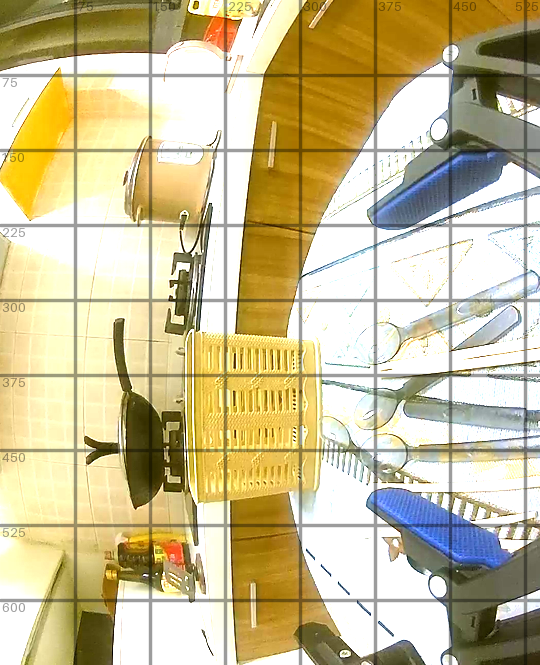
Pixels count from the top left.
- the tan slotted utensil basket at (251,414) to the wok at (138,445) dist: 0.46 m
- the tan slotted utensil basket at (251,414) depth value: 0.32 m
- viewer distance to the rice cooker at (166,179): 0.77 m
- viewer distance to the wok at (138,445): 0.64 m
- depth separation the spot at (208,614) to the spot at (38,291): 0.45 m
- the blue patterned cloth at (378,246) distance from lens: 0.27 m
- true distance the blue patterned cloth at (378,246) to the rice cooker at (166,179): 0.71 m
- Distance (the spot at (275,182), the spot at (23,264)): 0.97 m
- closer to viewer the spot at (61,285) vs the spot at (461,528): The spot at (461,528)
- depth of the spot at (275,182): 0.60 m
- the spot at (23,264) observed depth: 0.90 m
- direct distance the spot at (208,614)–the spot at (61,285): 1.09 m
